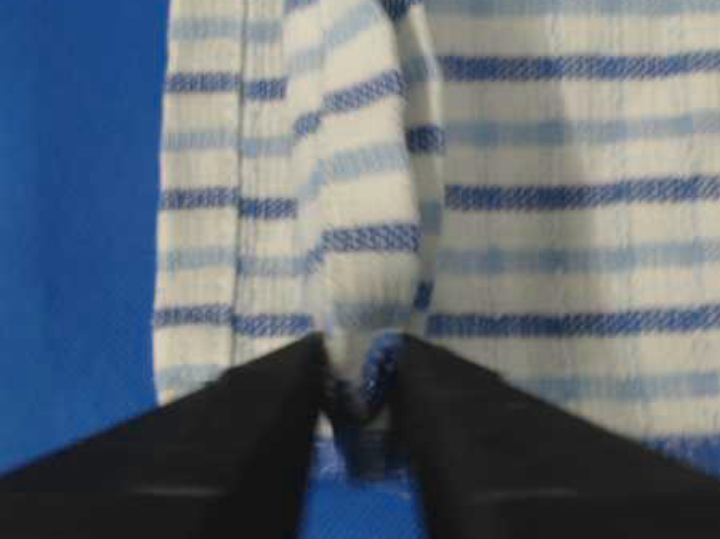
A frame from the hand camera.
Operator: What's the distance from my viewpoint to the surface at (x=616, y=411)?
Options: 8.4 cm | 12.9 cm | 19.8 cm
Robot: 19.8 cm
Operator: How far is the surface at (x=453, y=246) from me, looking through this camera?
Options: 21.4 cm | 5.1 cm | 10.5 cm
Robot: 21.4 cm
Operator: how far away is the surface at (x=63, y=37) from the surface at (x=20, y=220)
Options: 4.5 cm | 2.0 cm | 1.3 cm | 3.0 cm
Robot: 4.5 cm
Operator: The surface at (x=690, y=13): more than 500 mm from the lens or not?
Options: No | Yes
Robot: No
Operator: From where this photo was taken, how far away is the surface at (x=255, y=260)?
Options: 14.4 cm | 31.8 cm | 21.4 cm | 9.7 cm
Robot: 21.4 cm
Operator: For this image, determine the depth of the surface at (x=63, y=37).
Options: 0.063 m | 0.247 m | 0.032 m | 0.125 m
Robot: 0.247 m
